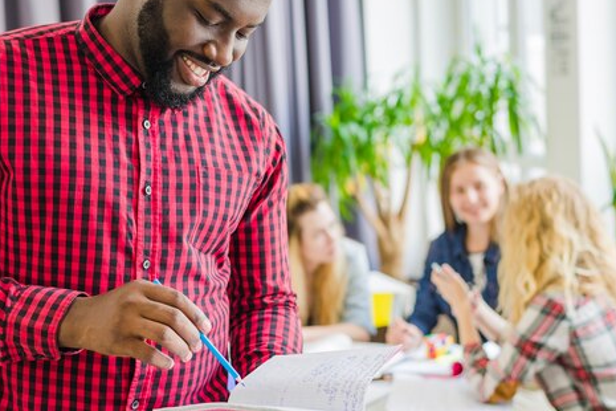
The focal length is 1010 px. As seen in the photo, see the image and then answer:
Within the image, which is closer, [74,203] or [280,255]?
[74,203]

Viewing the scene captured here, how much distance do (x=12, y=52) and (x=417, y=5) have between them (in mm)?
5089

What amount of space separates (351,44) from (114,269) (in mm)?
4790

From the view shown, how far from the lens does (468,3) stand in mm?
6008

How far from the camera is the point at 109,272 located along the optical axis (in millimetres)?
1228

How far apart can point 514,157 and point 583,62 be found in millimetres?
1189

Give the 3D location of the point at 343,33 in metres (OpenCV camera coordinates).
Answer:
(0.21, -1.00, 5.86)

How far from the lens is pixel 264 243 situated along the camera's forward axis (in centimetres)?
142

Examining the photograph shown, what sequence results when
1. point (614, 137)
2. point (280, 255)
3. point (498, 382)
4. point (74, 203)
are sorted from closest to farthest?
point (74, 203) → point (280, 255) → point (498, 382) → point (614, 137)

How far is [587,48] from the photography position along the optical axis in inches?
173

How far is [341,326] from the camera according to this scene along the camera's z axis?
3.51 metres

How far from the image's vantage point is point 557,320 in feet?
8.40

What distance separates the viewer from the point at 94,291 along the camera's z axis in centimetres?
122

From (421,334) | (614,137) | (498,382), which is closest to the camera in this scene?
(498,382)

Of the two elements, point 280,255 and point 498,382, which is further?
point 498,382

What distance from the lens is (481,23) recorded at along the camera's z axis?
19.5 feet

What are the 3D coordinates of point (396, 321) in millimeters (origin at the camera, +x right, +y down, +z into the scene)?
(285, 372, 3241)

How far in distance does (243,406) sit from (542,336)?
1.60 metres

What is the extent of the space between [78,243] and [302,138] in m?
4.60

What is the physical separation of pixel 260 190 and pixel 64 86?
12.3 inches

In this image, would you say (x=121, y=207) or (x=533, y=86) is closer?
(x=121, y=207)

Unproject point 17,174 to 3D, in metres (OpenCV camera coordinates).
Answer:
(-0.35, -0.04, 1.21)

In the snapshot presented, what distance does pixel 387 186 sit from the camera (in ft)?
18.1
